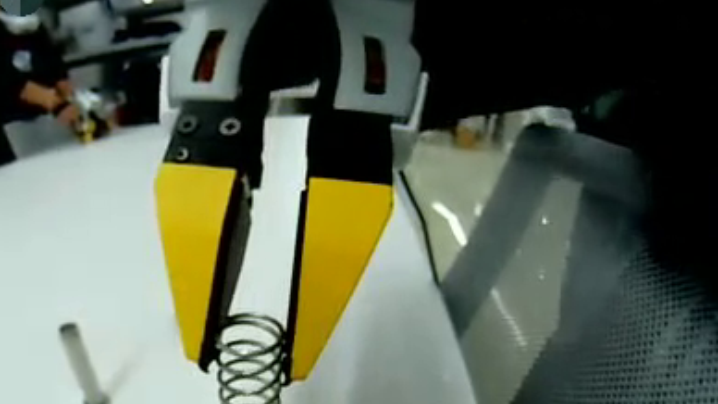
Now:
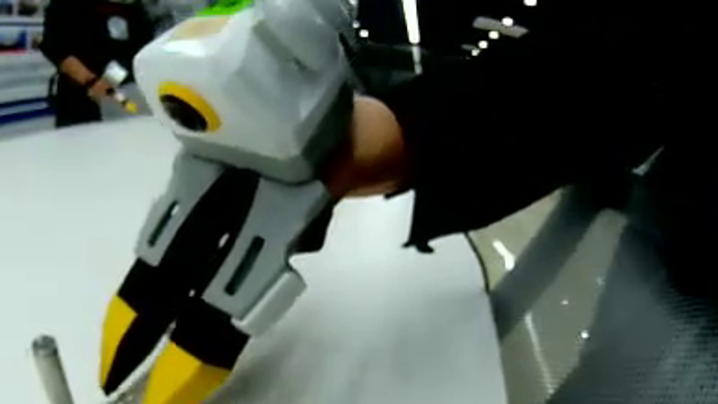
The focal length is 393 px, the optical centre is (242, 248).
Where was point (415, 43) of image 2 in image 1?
hidden
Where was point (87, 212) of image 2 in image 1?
[2, 274]
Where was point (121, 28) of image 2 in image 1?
[25, 60]
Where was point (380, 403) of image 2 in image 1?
out of view
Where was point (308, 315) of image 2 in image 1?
hidden
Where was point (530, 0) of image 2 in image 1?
out of view
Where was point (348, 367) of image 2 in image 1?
out of view
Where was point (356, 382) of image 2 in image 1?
out of view
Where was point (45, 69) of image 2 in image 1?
out of view
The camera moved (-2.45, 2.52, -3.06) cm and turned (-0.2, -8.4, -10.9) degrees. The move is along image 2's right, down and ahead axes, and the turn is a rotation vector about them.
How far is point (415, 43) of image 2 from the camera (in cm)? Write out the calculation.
Same point in image 1: hidden, so can't triangulate
Estimated depth ≈ 364.0 cm
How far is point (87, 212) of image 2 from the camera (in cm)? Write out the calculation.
Same point in image 1: (2, 274)
Lens distortion: too large to triangulate
Estimated depth ≈ 44.7 cm
